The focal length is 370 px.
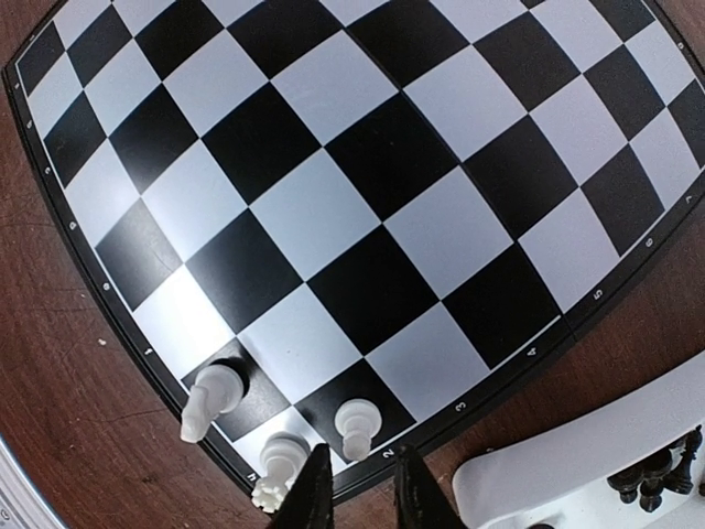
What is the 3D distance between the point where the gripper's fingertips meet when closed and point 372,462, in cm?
3.9

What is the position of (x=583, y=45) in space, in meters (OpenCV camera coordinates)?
(0.087, -0.084, 0.110)

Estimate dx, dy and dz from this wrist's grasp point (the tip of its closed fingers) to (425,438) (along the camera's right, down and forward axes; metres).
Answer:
(0.023, 0.009, 0.032)

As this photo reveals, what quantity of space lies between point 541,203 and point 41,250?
22.7 cm

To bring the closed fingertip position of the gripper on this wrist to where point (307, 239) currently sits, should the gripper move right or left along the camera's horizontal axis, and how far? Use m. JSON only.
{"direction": "left", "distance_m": 0.018}

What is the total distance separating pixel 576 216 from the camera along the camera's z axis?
0.378ft

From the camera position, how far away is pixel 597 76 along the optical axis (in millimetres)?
111

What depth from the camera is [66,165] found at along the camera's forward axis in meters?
0.12

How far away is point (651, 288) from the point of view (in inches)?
5.13

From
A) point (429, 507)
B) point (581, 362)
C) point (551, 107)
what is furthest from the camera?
point (581, 362)

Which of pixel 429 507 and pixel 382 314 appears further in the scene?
pixel 382 314

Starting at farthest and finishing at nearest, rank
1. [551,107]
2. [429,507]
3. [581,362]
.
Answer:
1. [581,362]
2. [551,107]
3. [429,507]

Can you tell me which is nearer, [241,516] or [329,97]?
[329,97]

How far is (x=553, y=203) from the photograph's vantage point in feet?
0.38

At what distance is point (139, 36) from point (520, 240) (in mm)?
169

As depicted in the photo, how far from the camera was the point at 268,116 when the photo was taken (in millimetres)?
118

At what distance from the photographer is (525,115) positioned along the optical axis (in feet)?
0.37

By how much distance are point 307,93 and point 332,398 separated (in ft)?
0.34

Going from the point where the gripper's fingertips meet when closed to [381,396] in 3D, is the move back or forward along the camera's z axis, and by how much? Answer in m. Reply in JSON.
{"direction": "forward", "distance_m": 0.031}

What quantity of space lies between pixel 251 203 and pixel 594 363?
15.1cm

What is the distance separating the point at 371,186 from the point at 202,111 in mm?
67

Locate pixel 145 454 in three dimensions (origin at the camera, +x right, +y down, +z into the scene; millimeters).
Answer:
(-105, 96, 148)

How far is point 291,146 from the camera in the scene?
0.387ft

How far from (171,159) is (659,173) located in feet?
0.61

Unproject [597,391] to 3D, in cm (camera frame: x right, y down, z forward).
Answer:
(10.6, 5.7, 13.5)

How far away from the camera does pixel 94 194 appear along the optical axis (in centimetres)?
12.3

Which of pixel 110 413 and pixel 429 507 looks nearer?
pixel 429 507
